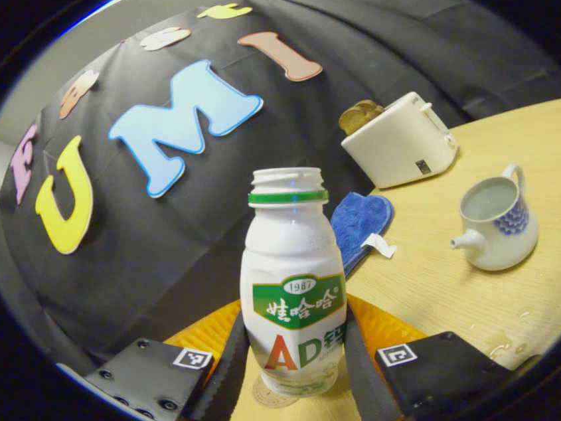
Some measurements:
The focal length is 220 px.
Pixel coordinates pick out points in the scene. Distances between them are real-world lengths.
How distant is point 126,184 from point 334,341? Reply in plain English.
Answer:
As the crow flies, point 334,341 to point 126,184 is 22.8 inches.
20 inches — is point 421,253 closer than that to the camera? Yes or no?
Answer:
yes
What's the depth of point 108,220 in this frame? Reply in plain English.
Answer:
Measured from the camera, point 108,220 is 17.4 inches away.
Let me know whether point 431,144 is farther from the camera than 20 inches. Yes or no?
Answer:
no
